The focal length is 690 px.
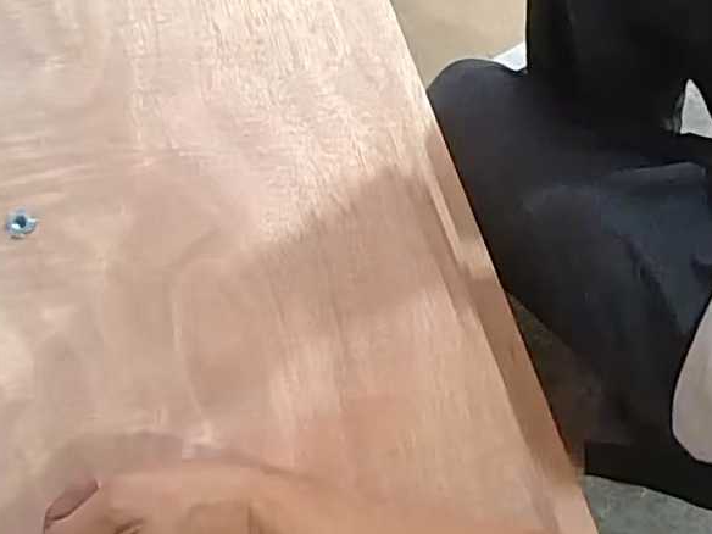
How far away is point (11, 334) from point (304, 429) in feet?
0.586

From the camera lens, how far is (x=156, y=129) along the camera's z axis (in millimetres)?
432

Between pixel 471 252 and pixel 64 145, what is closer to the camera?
pixel 64 145

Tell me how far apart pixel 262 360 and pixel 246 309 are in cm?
3.2

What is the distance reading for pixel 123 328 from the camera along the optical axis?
0.400 meters

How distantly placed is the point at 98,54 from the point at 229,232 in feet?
0.492

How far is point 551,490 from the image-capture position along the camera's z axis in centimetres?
50.6

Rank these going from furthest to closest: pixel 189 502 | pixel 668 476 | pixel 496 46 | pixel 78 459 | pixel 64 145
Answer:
1. pixel 496 46
2. pixel 668 476
3. pixel 64 145
4. pixel 78 459
5. pixel 189 502

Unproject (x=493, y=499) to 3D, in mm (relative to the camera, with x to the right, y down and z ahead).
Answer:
(73, 124, 364)

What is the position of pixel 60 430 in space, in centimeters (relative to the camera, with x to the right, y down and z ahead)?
(-16.3, 9.0, 38.6)

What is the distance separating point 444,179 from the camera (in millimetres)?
545

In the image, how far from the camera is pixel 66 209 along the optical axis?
42.0cm

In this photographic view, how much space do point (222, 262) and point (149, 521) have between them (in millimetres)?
155

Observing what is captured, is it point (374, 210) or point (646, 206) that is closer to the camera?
point (374, 210)

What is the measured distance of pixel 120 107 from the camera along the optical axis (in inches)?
17.15

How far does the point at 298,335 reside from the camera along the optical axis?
39.5 centimetres

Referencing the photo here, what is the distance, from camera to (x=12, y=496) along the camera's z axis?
377 millimetres

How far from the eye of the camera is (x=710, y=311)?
0.406 meters

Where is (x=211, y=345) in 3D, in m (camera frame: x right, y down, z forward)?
(-0.082, 0.045, 0.395)

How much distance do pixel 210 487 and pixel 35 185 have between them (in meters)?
0.221

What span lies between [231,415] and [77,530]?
9.6 centimetres

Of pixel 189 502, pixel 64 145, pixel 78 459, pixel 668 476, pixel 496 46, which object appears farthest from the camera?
pixel 496 46

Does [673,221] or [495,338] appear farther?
[495,338]
